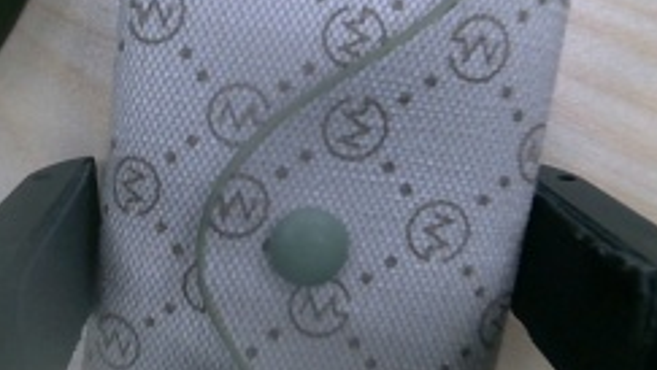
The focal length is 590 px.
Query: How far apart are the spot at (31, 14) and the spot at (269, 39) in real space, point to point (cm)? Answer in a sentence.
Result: From the spot at (31, 14) to the spot at (269, 39) it is 4.5 cm.
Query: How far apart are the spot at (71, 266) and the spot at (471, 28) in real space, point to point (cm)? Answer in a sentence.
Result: From the spot at (71, 266) to the spot at (471, 28) it is 6.0 cm.
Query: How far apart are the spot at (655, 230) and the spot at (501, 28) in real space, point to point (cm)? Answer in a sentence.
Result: From the spot at (655, 230) to the spot at (501, 28) it is 3.0 cm.
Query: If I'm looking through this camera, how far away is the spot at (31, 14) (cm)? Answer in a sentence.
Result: The camera's distance to the spot at (31, 14) comes out to 9.1 cm.
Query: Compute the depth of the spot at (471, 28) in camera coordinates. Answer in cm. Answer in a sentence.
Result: The spot at (471, 28) sits 7.5 cm from the camera.
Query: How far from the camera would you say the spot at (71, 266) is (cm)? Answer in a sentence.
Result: The distance from the camera to the spot at (71, 266) is 7.5 cm.
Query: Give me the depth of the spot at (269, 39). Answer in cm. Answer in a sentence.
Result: Relative to the camera, the spot at (269, 39) sits at a depth of 7.6 cm.
